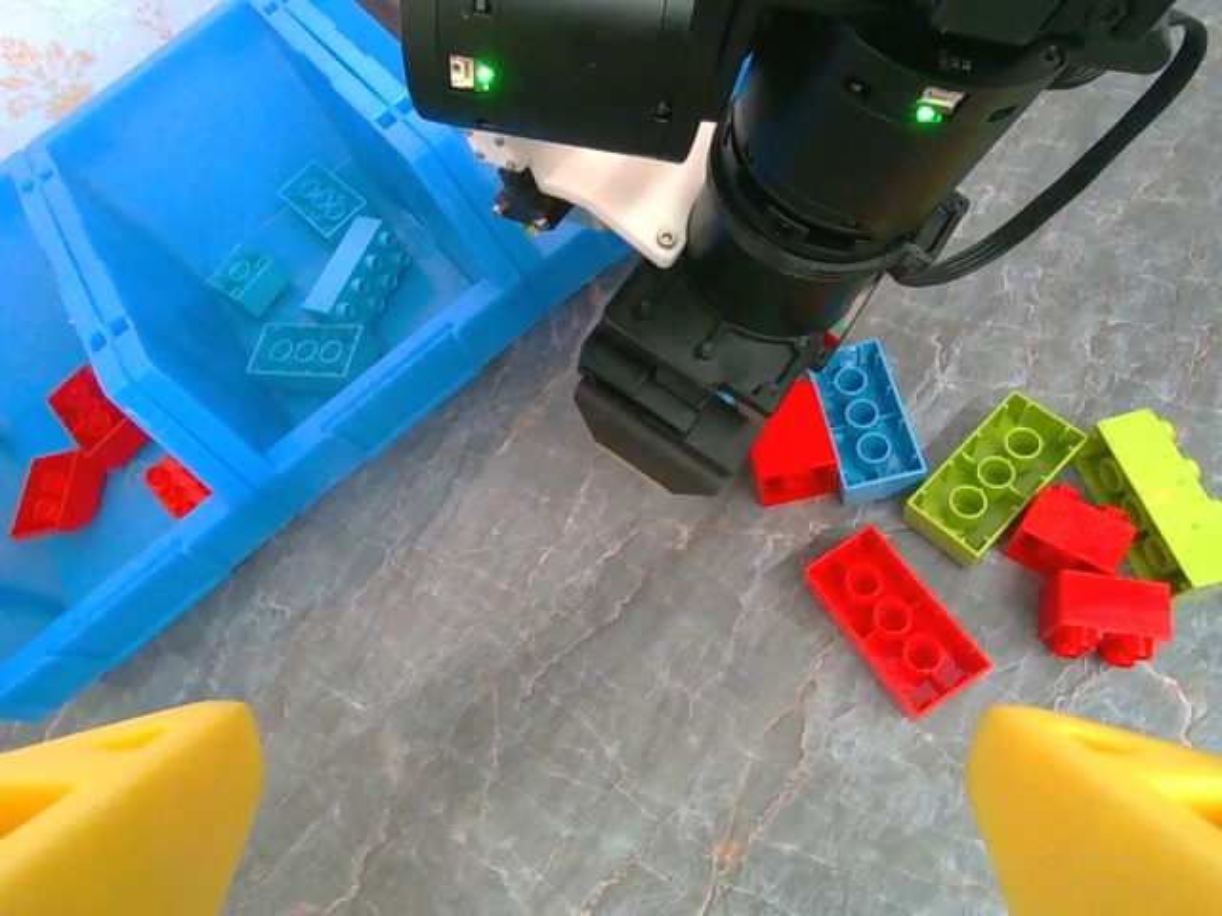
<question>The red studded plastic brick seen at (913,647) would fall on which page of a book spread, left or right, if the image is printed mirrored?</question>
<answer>left</answer>
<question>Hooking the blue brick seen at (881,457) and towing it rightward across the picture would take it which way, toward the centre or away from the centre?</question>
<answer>away from the centre</answer>
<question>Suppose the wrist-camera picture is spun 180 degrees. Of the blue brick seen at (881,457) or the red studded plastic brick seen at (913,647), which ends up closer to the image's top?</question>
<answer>the red studded plastic brick</answer>
